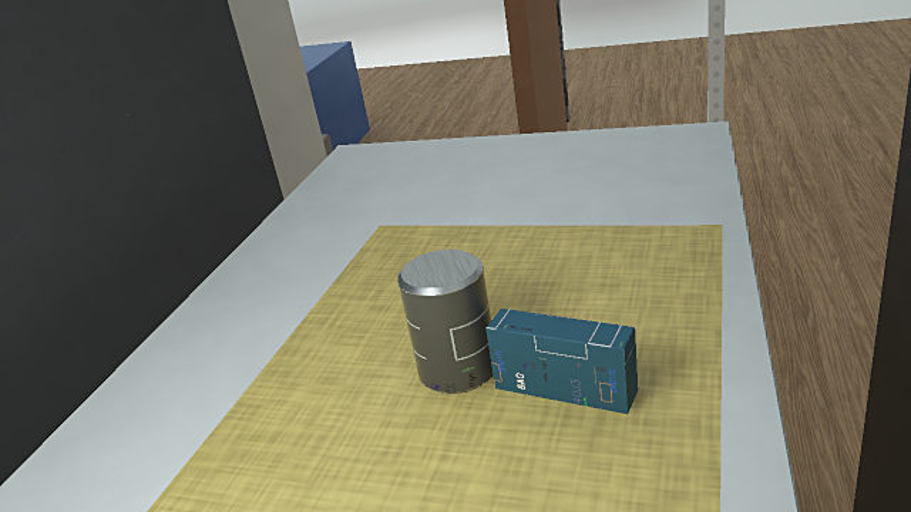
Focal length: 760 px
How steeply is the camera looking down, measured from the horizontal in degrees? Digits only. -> 28
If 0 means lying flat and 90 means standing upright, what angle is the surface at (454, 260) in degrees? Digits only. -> 0
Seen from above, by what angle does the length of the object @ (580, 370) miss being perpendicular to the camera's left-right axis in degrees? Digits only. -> 58
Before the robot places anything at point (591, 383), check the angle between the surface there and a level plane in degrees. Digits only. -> 90
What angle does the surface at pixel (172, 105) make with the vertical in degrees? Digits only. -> 0
